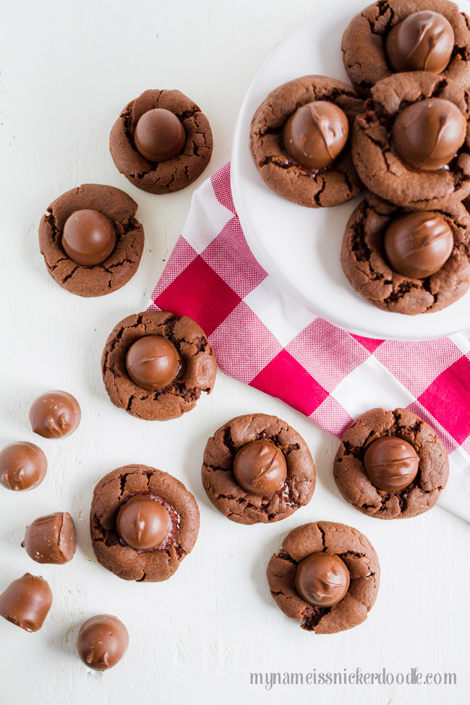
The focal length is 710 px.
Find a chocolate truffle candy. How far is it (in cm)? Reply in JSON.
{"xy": [429, 133], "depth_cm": 26.2}
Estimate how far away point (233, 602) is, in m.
0.363
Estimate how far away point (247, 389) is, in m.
0.370
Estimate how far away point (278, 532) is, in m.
0.366
